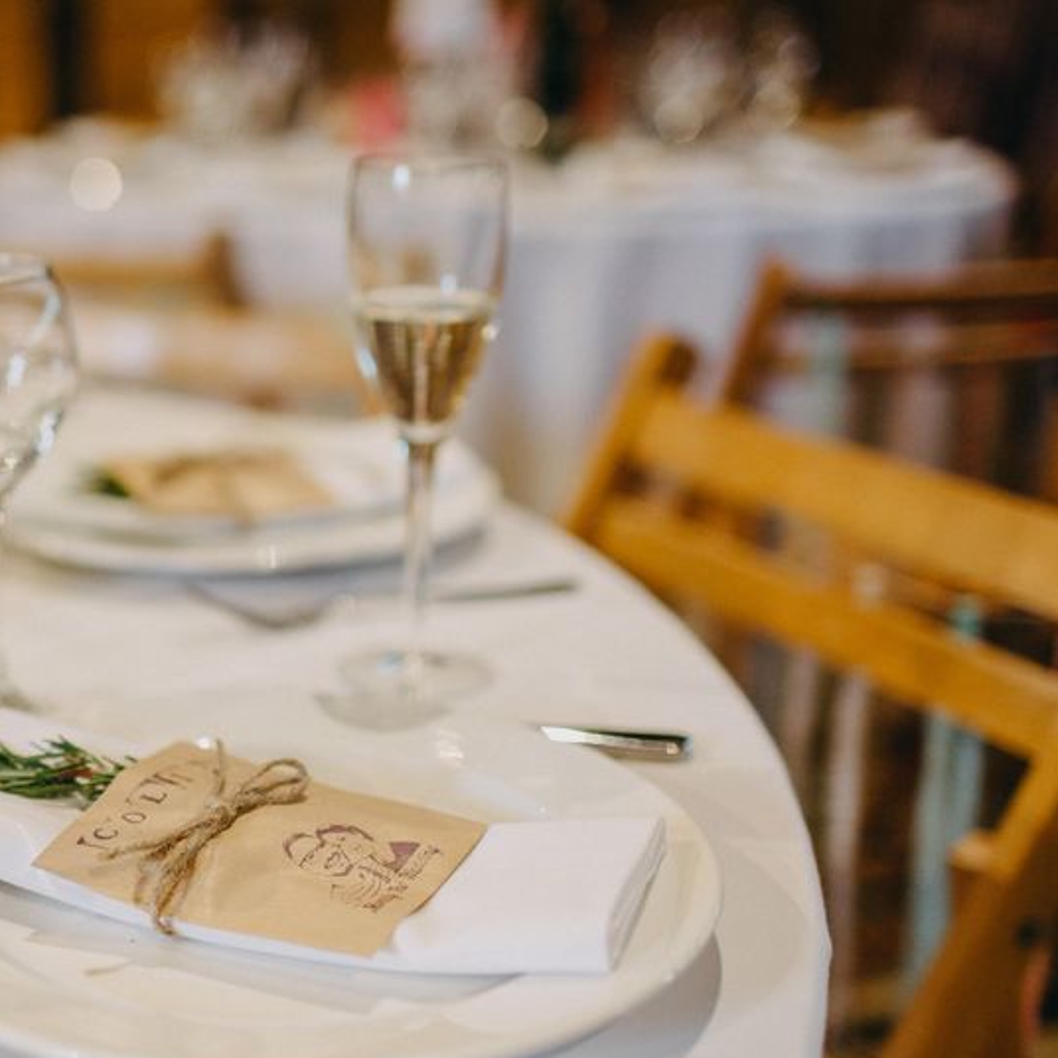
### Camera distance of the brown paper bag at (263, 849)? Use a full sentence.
The depth of the brown paper bag at (263, 849) is 76.5 cm.

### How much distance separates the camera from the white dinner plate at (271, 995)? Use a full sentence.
The z-distance from the camera to the white dinner plate at (271, 995) is 72.0 cm.

